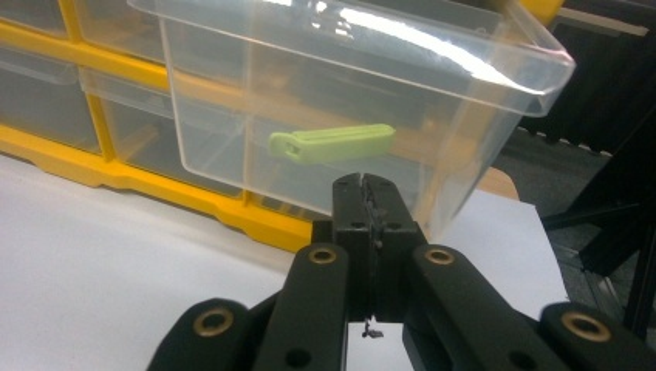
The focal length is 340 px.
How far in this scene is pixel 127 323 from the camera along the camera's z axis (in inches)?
8.03

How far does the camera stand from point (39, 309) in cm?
20.1

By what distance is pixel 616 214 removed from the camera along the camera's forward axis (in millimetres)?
1117

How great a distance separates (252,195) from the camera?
0.851ft

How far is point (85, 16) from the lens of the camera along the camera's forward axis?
0.20 m

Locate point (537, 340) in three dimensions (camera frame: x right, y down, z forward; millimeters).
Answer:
(32, 24, 50)

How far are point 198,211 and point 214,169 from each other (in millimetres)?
156

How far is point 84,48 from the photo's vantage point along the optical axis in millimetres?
213

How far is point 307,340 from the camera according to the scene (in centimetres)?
5.1

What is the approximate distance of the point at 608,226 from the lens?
3.834 ft

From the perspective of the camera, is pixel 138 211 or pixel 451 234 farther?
pixel 451 234

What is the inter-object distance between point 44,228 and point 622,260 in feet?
5.10

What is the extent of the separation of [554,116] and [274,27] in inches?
90.59

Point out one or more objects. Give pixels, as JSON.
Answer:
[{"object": "light green clip", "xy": [333, 142]}]

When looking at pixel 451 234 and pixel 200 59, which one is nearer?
pixel 200 59

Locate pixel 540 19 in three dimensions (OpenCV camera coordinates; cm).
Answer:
(9.1, -7.0, 14.2)

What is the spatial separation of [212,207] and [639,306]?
124.1cm

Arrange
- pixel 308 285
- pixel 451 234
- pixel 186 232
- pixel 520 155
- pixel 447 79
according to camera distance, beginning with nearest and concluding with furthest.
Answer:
pixel 308 285
pixel 447 79
pixel 186 232
pixel 451 234
pixel 520 155
